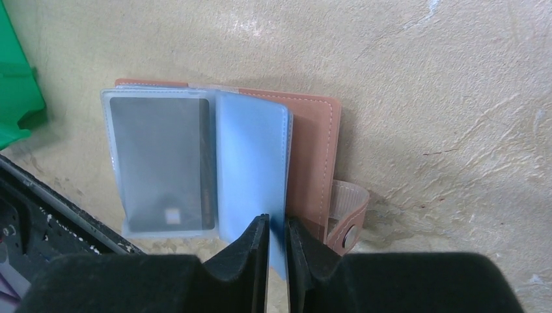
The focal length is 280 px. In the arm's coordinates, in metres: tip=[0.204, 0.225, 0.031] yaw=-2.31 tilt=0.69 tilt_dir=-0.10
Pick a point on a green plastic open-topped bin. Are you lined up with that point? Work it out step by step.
Green plastic open-topped bin: at (21, 101)
Spot straight below the gripper: (277, 210)
Offset right in the image ≈ -0.243 m
Offset up in the image ≈ 0.050 m
Image right, in the arm's axes = (cos(yaw), sin(yaw)) = (cos(-2.31), sin(-2.31)) = (-0.674, -0.739)
Image up, in the arm's axes = (-sin(yaw), cos(yaw)) = (0.739, -0.674)
Move = offset right × image right + offset up × image up = -0.243 × (-0.674, -0.739) + 0.050 × (0.739, -0.674) = (0.201, 0.146) m
New position = tip + move = (0.204, 0.225) + (0.201, 0.146) = (0.405, 0.371) m
Distance to move = √(0.201² + 0.146²) = 0.248 m
Lined up (within 0.02 m)? 0.248 ≥ 0.02, so no
